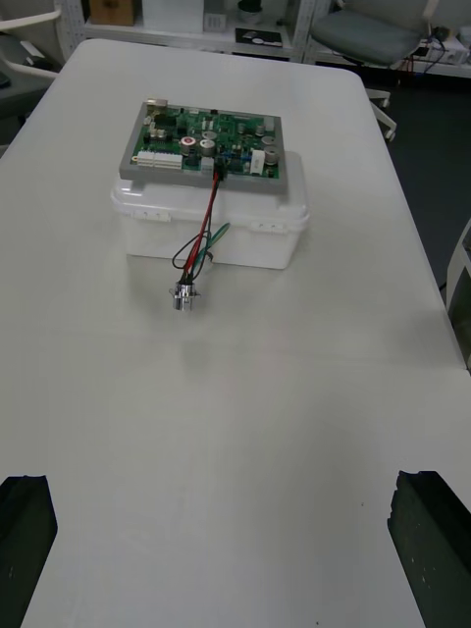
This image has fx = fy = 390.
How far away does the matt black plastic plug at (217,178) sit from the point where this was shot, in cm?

That's 43.6 centimeters.

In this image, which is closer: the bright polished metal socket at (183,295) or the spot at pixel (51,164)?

Looks like the bright polished metal socket at (183,295).

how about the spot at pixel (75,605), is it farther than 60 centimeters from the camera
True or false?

False.

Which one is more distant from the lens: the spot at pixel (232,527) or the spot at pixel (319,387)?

The spot at pixel (319,387), by depth.

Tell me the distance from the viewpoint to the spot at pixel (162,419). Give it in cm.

That's 41.9 centimeters.

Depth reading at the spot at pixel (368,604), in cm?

Looks like 33.6 centimeters.

